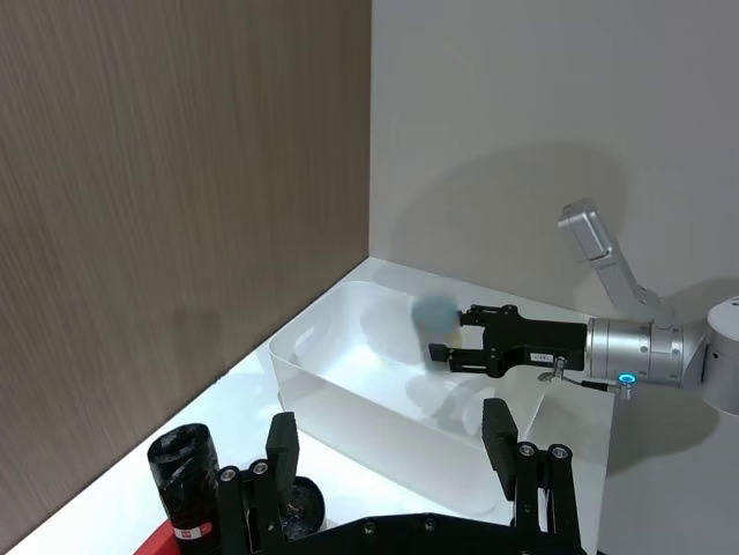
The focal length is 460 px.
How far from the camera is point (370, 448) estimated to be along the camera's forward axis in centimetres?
49.9

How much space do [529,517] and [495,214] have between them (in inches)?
27.16

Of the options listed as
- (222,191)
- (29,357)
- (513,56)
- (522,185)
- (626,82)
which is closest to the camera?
(29,357)

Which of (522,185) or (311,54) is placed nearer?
(311,54)

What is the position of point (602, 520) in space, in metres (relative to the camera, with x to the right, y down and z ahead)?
(0.488, 0.527, 0.951)

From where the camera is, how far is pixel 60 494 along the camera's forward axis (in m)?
0.473

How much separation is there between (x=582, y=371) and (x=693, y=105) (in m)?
0.414

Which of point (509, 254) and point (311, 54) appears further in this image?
point (509, 254)

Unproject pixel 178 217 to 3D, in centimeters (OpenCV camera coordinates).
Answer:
(-22.0, -6.0, 51.8)

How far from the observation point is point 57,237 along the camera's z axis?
0.407 m

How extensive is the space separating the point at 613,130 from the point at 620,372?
400 millimetres

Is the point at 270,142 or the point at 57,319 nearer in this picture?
the point at 57,319

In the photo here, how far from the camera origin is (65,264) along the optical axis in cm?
41.9

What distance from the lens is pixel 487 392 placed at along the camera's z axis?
2.017 feet

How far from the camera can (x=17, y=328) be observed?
39.7 cm

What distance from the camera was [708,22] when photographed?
0.555 m

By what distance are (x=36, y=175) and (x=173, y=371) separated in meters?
0.283

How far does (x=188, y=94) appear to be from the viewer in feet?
1.601

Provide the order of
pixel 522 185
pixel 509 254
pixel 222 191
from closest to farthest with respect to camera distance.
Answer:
pixel 222 191 → pixel 522 185 → pixel 509 254

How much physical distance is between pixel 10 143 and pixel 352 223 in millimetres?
578

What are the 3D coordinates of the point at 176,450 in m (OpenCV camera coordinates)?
(-0.148, 0.136, 0.342)

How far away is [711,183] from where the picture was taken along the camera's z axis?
2.031 feet

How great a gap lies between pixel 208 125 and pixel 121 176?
0.397ft
